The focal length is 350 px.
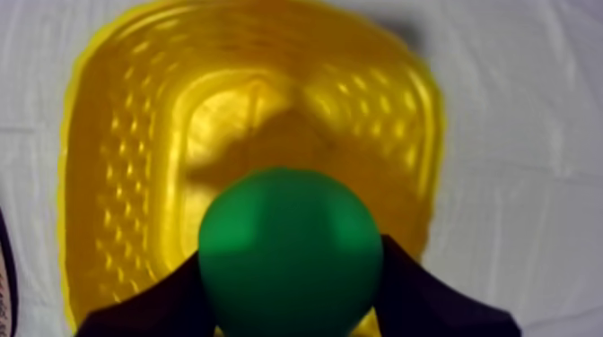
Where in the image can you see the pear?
[289,252]

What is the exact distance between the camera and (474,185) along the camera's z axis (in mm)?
268

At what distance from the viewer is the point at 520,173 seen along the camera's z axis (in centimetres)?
27.4

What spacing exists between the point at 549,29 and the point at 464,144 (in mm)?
158

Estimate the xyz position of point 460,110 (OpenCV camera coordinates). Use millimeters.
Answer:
(119, -47, 258)

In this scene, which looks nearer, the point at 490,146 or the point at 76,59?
the point at 76,59

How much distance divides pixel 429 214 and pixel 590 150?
0.213 m

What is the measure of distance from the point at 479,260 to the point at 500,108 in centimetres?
13.5

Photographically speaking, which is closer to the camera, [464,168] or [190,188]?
[190,188]

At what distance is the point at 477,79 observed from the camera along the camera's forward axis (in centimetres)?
25.7

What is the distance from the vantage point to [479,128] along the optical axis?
0.262 meters

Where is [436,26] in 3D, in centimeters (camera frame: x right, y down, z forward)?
(9.9, -11.4, 24.7)

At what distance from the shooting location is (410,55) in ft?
0.808

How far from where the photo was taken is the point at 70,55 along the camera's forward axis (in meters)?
0.213

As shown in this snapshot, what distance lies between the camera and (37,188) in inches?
8.72

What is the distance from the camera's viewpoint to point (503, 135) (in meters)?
0.266

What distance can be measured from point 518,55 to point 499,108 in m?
0.056
